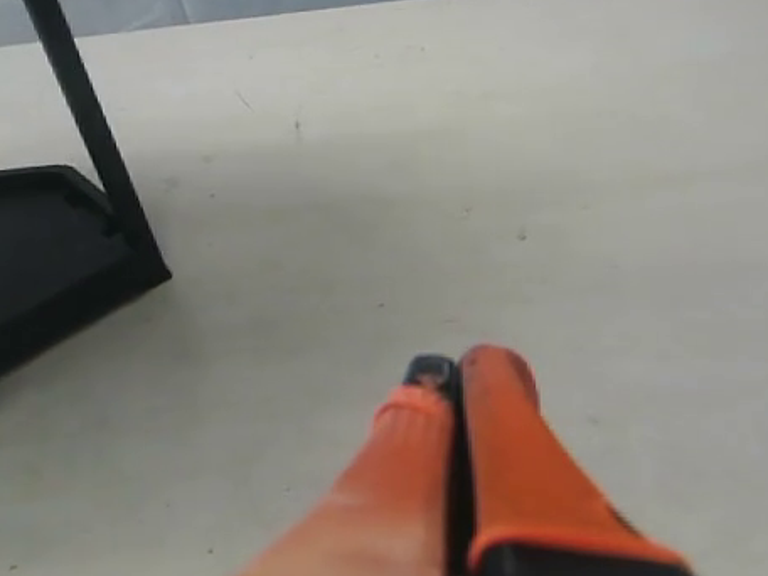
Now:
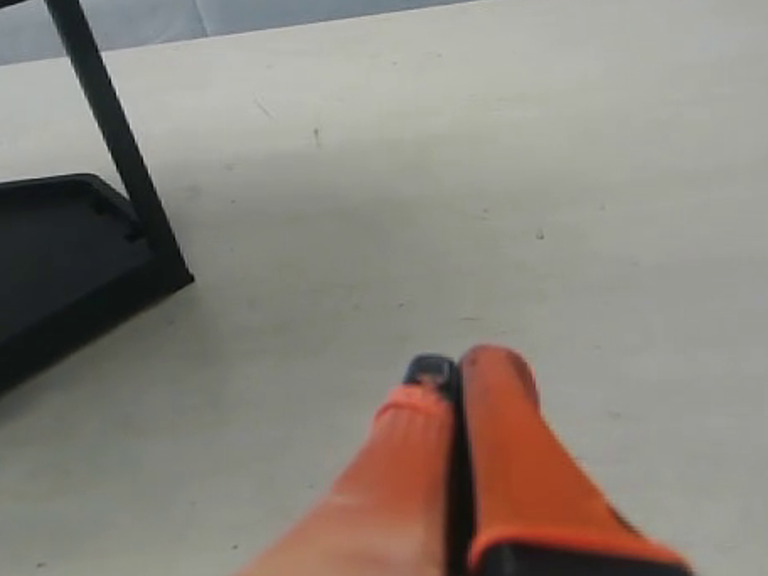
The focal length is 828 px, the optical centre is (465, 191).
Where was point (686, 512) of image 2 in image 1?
[665, 519]
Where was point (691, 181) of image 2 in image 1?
[673, 182]
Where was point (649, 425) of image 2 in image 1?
[629, 430]
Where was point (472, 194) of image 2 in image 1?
[454, 192]
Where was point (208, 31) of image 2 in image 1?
[188, 16]
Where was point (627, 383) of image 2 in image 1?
[608, 387]
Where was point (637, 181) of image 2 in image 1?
[620, 181]
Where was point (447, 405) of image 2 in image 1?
on the gripper
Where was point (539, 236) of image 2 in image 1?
[522, 236]
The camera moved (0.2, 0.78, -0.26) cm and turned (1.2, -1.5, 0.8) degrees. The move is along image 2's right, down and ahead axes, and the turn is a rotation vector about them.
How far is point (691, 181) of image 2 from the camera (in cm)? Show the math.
Match in image 1: (673, 182)
Lens distortion: small
With the camera's turn undone = (673, 182) rotated by (-1.2, 1.5, -0.8) degrees = (696, 196)
Parallax in y = 196 - 181 = 15 px
Pixels from centre = 196 - 191 = 5 px
Depth = (focal length * move down - pixels from centre * move ahead) / parallax = (828 * 0.78 - 5 * (-0.26)) / 15 = (645.84 - (-1.3)) / 15 = 647.14 / 15 = 43.1 cm
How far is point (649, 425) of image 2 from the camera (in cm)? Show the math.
Match in image 1: (629, 430)
Lens distortion: small
With the camera's turn undone = (629, 430) rotated by (-1.2, 1.5, -0.8) degrees = (656, 448)
Parallax in y = 448 - 425 = 23 px
Pixels from centre = 448 - 191 = 257 px
Depth = (focal length * move down - pixels from centre * move ahead) / parallax = (828 * 0.78 - 257 * (-0.26)) / 23 = (645.84 - (-66.82)) / 23 = 712.66 / 23 = 31.0 cm
